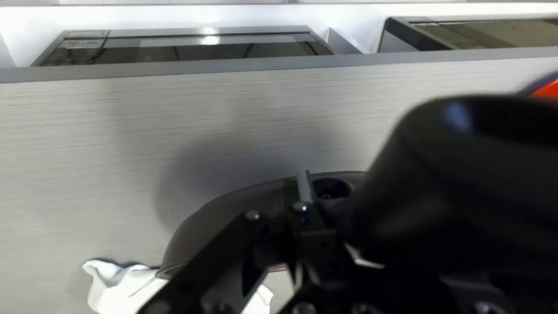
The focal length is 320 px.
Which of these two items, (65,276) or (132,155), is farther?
(65,276)

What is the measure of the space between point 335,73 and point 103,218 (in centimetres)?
35.6

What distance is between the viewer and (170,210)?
1.474 feet

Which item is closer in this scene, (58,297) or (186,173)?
(186,173)

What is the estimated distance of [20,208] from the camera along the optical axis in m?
0.394

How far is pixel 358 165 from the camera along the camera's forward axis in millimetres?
478

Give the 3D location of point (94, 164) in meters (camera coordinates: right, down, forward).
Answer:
(-0.218, 0.009, 0.381)

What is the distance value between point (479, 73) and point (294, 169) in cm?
27.8

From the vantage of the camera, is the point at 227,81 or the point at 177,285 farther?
the point at 227,81

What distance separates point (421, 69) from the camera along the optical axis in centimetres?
40.2

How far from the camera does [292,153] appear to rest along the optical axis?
1.435 ft

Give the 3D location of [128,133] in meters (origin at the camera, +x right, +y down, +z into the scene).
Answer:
(-0.171, -0.028, 0.365)

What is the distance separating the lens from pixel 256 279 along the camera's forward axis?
116 millimetres

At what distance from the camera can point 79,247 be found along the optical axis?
0.455 metres

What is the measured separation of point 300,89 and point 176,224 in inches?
10.48

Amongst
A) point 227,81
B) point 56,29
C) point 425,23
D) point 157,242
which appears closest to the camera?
point 227,81

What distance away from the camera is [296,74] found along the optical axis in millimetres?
368

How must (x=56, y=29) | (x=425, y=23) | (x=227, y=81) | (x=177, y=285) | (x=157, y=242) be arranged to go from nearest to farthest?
(x=177, y=285) → (x=227, y=81) → (x=157, y=242) → (x=56, y=29) → (x=425, y=23)

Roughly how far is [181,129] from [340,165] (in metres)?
0.230

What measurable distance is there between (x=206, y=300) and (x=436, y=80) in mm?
426

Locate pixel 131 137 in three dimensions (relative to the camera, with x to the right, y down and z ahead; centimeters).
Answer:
(-17.0, -2.3, 37.0)

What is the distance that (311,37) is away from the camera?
2.255 ft
